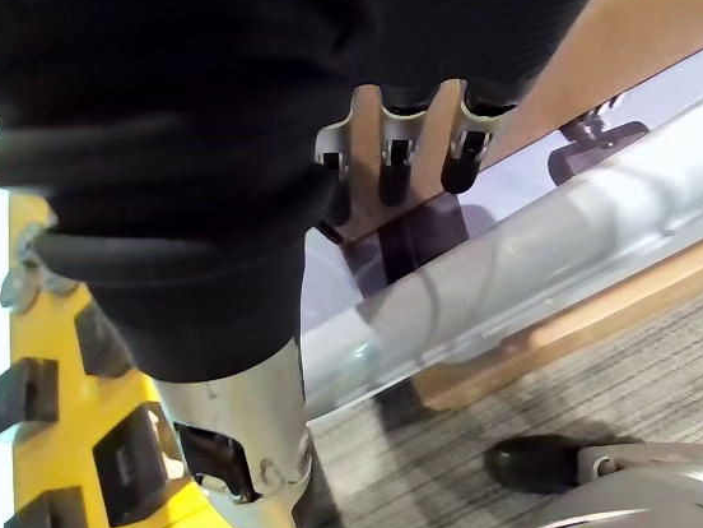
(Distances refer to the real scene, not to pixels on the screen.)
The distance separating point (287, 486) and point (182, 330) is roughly 45mm.
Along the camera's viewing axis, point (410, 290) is 129mm out.
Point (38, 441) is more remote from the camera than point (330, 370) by 456mm.
